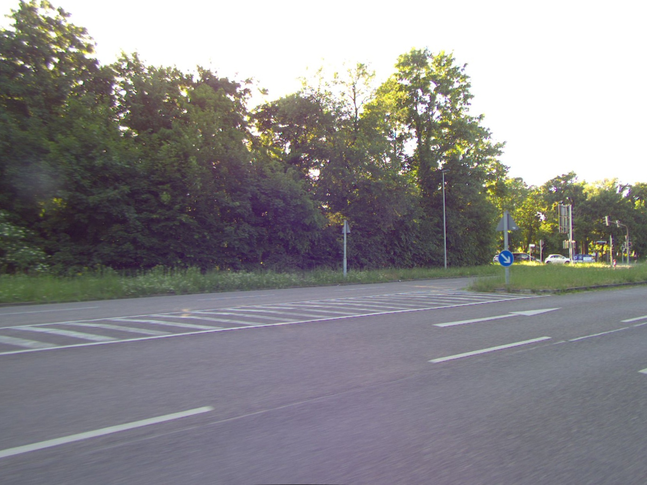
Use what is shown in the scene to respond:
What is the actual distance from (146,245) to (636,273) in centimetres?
2435

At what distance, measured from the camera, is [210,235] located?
75.8ft

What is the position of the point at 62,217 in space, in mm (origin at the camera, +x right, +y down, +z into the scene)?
(-14358, -1333, 21127)

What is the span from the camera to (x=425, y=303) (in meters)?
10.8

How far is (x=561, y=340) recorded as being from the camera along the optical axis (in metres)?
6.73

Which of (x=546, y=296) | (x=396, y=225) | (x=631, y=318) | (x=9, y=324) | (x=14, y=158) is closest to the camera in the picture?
(x=9, y=324)

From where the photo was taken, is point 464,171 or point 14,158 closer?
point 14,158

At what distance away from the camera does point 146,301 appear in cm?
1234

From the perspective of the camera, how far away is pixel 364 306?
33.6 feet

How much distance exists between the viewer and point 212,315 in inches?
336

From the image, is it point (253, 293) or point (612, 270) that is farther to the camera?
point (612, 270)

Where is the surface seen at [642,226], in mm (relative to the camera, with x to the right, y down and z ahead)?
(62532, -2972, 81601)

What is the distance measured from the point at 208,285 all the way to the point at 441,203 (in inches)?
984

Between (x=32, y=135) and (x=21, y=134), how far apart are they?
523mm

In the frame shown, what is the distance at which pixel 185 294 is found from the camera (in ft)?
50.1

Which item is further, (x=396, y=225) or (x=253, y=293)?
(x=396, y=225)

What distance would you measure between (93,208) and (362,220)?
61.8 feet

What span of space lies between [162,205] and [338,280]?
418 inches

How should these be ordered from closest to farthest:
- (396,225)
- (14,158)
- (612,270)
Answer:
(612,270) → (14,158) → (396,225)

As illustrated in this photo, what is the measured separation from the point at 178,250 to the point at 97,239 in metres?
4.56

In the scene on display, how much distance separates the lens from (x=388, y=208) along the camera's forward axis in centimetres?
3005

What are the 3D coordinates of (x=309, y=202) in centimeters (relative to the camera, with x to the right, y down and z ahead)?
(-94, -245, 2533)

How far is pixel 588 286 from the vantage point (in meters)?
15.5
